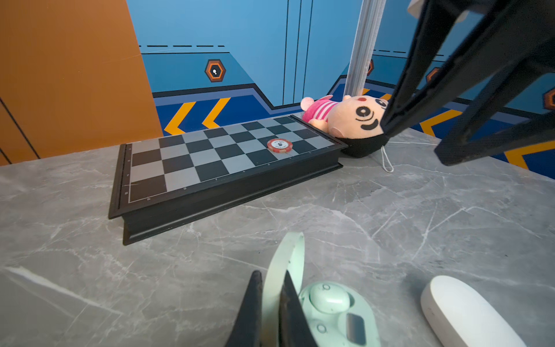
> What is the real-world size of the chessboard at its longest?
31.5 centimetres
